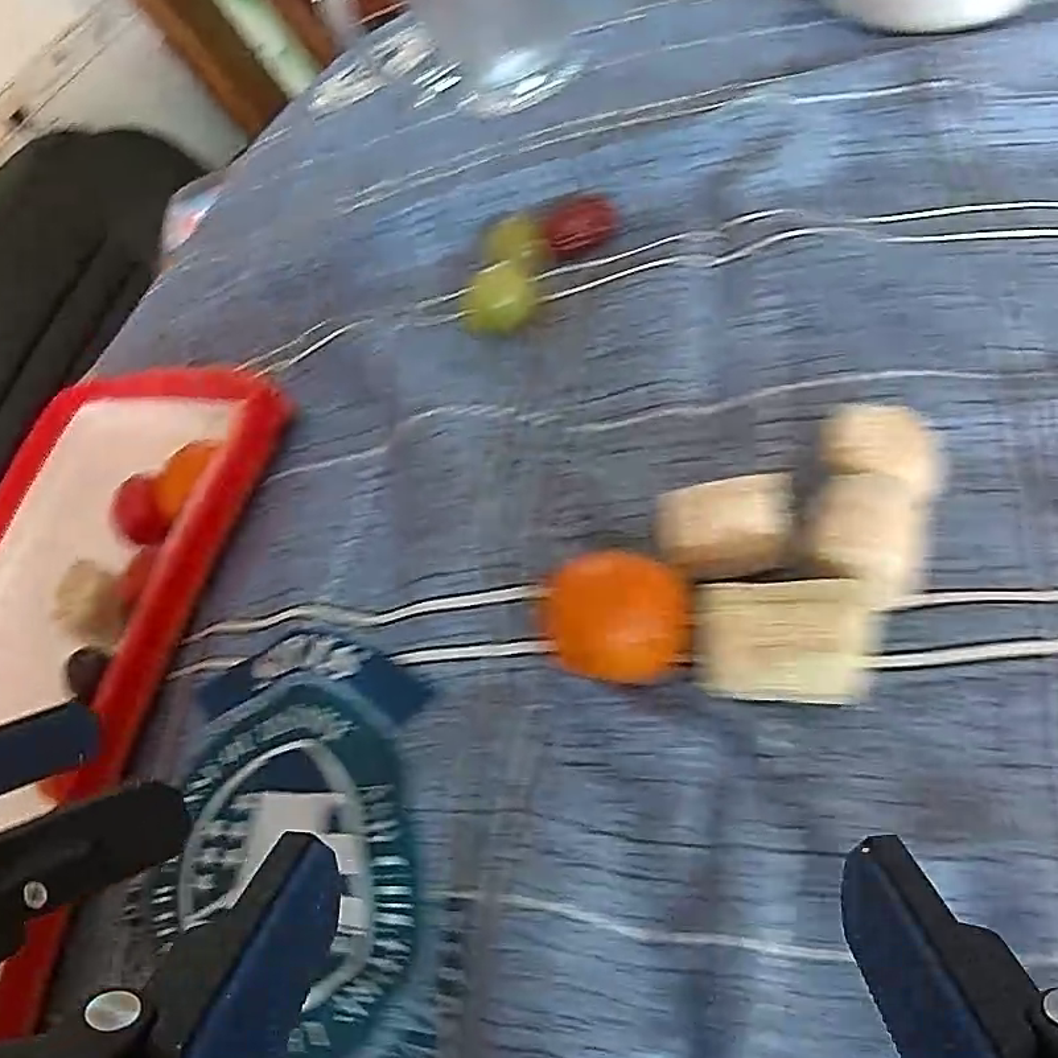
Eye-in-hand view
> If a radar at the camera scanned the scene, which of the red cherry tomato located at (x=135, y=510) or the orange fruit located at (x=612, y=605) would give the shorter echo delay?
the orange fruit
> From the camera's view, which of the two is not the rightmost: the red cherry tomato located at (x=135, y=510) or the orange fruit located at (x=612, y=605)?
the red cherry tomato
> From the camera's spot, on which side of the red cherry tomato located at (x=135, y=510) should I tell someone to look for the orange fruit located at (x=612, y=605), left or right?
right
